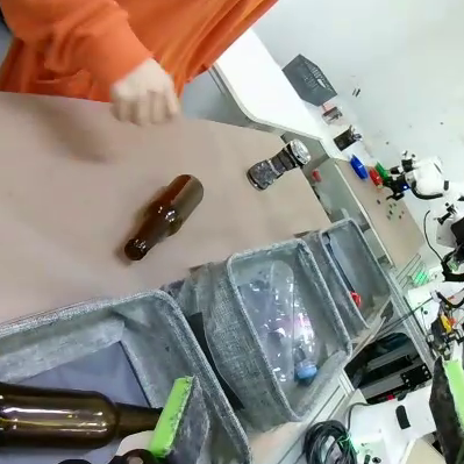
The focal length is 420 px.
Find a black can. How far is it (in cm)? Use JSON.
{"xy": [294, 155], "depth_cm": 82.4}
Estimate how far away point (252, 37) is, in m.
1.607
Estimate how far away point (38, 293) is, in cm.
40.4
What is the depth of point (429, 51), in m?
2.804
